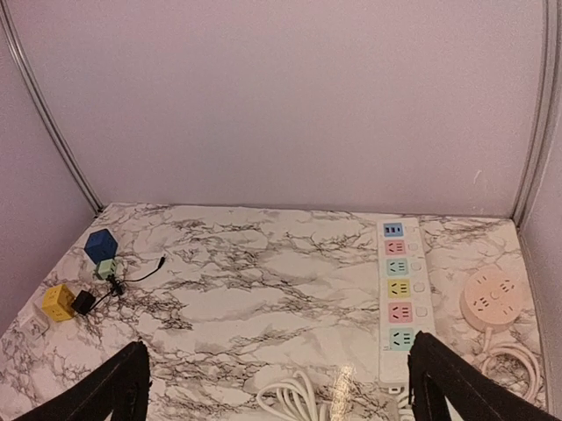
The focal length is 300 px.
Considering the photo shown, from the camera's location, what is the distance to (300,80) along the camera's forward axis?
489 millimetres

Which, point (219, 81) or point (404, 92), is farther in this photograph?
point (219, 81)

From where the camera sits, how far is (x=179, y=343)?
456mm

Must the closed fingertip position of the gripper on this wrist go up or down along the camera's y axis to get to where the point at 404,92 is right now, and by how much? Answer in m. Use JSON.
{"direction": "up", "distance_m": 0.241}

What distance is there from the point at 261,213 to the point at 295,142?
18.7 centimetres

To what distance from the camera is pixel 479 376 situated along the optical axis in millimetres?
61

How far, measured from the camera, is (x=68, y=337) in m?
0.499

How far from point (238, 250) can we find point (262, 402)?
0.316m

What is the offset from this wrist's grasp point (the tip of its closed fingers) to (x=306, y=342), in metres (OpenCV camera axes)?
(0.046, 0.146, 0.322)

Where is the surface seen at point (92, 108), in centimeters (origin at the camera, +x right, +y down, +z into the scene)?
(-48.0, -26.5, 67.6)

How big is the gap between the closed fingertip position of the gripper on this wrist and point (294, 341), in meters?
0.360

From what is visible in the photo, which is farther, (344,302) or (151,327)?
(151,327)

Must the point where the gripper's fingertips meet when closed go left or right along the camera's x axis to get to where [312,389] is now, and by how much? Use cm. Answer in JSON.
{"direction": "right", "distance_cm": 4.9}

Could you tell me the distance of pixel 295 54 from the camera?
1.517ft

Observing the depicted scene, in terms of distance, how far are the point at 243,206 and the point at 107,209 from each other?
1.629ft

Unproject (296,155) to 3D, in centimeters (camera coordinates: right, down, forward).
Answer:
(4.4, -10.3, 58.8)

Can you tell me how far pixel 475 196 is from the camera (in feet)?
1.651

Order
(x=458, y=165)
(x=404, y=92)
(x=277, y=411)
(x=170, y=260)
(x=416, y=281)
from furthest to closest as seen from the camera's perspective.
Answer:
1. (x=170, y=260)
2. (x=458, y=165)
3. (x=404, y=92)
4. (x=416, y=281)
5. (x=277, y=411)

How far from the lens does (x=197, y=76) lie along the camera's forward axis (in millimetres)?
542

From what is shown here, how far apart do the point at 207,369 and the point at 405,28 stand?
0.601 meters

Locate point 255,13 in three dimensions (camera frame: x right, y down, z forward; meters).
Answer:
(-0.030, -0.325, 0.434)

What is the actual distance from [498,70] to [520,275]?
338 millimetres

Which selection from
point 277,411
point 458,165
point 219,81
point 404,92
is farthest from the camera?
point 219,81

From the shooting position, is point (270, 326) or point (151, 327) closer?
point (270, 326)

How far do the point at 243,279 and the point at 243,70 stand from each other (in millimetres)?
379

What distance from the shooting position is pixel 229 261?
1.907ft

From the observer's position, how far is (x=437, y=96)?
1.389 ft
